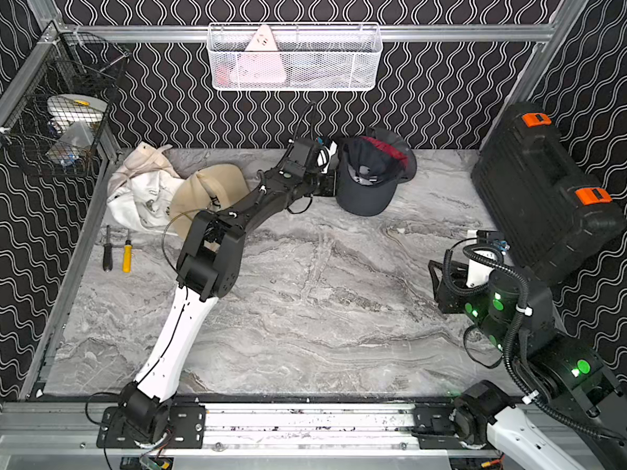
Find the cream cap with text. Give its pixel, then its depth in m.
(145, 158), 1.152 m
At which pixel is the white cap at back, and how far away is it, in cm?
(145, 201), 104.7 cm
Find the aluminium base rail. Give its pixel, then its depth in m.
(256, 424), 0.773 m
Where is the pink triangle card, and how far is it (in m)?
(261, 62), 0.884 m
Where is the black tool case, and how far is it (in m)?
(527, 187), 0.891 m
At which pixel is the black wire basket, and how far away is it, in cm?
(58, 124), 84.3 cm
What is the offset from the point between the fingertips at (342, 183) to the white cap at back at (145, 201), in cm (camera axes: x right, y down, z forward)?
-52.2, 4.7, 1.8
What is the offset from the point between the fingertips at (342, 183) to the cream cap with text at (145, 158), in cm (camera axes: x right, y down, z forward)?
-55.8, -7.7, 12.3
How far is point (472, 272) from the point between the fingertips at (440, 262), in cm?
8.6
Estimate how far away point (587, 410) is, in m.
0.45
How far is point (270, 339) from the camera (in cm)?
86.9
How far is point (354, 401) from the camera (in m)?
0.80
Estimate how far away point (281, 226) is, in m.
1.06
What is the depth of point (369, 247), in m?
1.02
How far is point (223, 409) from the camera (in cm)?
79.2
